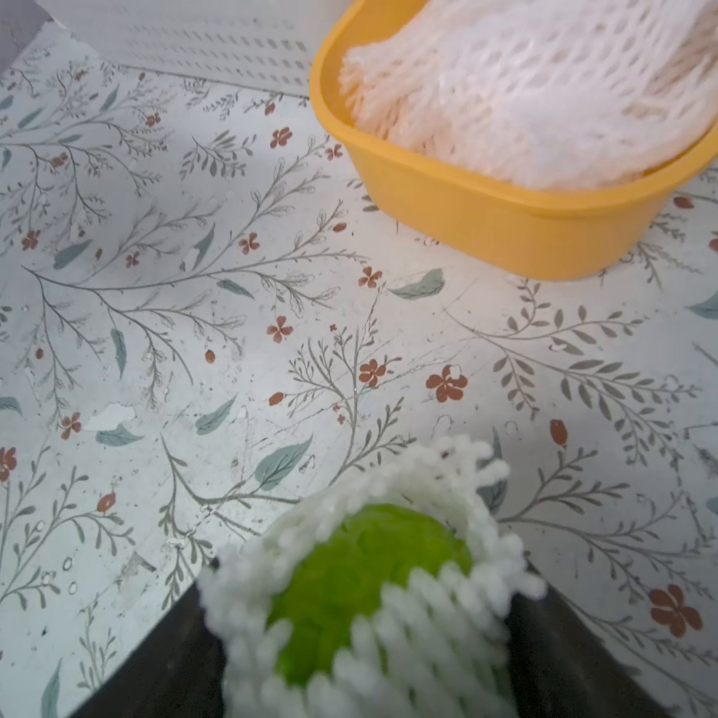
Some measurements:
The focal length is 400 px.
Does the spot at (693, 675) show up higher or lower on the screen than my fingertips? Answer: lower
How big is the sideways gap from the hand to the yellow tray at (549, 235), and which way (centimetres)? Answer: right by 6.3
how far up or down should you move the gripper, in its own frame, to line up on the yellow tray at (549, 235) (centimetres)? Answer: up by 5.8
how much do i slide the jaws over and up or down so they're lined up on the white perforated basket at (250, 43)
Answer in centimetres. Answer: left by 7.5, then up by 13.5
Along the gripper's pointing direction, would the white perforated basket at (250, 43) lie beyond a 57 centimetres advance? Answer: no
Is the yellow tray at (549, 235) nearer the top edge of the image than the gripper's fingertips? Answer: yes
